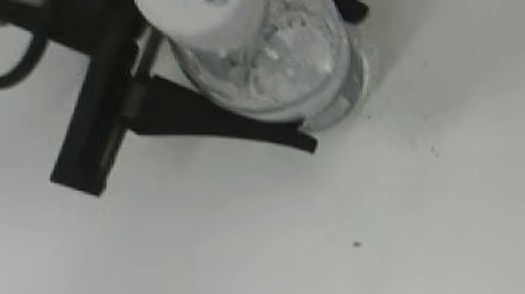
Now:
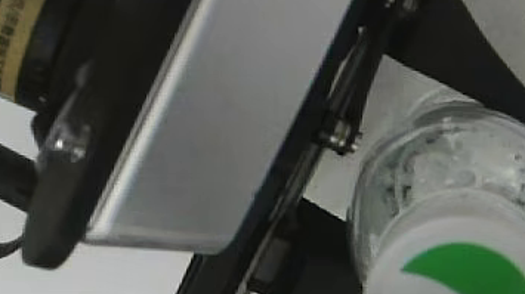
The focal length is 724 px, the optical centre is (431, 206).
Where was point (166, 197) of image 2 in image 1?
out of view
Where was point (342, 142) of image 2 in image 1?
out of view
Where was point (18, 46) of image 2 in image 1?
out of view
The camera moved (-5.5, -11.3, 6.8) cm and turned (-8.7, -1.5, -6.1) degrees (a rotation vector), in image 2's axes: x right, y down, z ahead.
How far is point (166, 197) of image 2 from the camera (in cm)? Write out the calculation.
Match in image 1: out of view, so can't triangulate
Depth by eye ≈ 11.8 cm
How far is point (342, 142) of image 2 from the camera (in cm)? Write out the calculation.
Match in image 1: out of view, so can't triangulate
Depth by eye ≈ 18.3 cm
